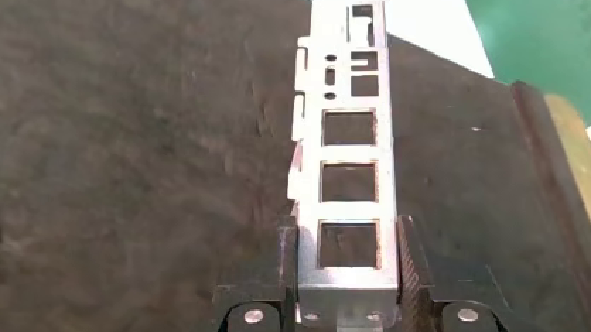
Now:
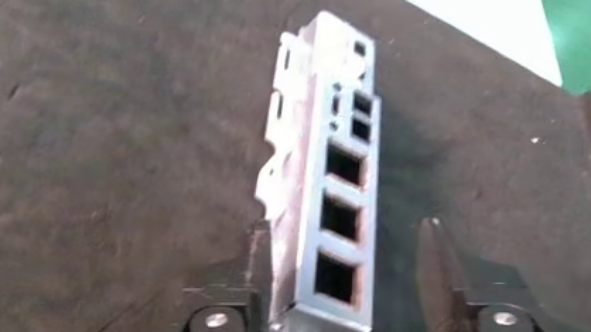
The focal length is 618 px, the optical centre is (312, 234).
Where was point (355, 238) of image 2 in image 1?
moved
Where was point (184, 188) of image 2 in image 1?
[176, 200]
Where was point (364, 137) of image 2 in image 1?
moved
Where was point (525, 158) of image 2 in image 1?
[467, 146]
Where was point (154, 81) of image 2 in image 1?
[137, 108]
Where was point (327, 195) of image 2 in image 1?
moved
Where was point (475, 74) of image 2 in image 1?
[415, 74]
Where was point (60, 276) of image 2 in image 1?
[82, 286]
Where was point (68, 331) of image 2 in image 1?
out of view
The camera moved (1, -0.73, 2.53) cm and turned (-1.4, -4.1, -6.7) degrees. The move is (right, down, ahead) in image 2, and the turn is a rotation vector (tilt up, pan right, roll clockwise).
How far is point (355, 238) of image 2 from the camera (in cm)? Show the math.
Same point in image 1: it moved, so can't triangulate
Depth by eye ≈ 18.4 cm
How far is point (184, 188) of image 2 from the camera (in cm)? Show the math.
Same point in image 1: (176, 200)
Lens distortion: small
Corrected for the turn = (176, 200) rotated by (1.4, 4.1, 6.7) degrees = (227, 172)
Disparity in x = 227 - 184 = 43 px
Pixels from centre = 227 - 312 = -85 px
Depth = (focal length × move right - pixels from centre × move ahead) / disparity = (618 × 1 - (-85) × 2.53) / 43 = (618 - (-215.05)) / 43 = 833.05 / 43 = 19.4 cm
